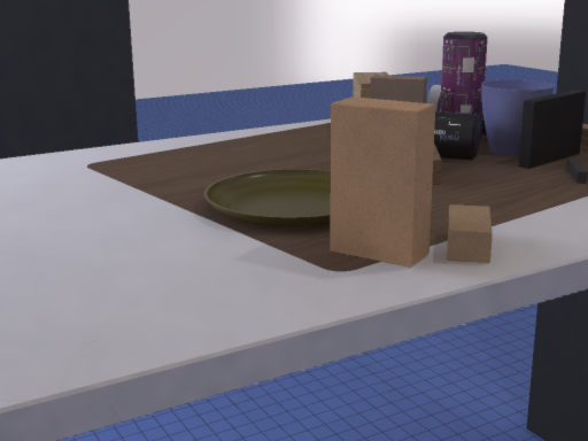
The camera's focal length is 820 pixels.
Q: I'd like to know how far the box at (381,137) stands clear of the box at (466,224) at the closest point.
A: 1.4 cm
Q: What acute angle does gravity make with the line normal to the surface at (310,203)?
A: 0 deg
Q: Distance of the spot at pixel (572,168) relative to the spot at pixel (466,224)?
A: 28.6 cm
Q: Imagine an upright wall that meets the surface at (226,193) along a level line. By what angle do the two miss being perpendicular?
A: 26 deg
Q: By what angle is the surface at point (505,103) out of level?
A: 83 deg
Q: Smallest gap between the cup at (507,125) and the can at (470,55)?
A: 1.3 cm
